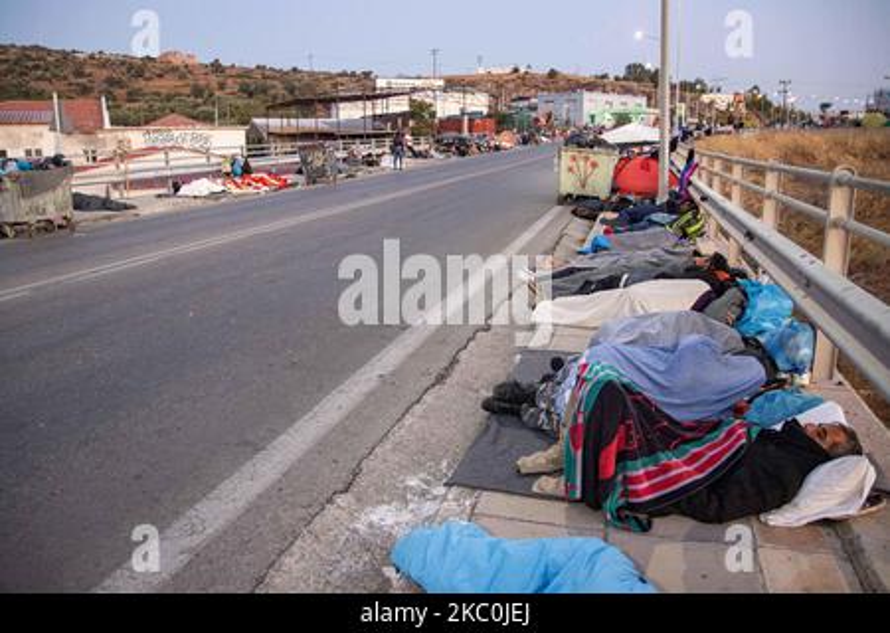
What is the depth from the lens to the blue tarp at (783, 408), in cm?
399.6
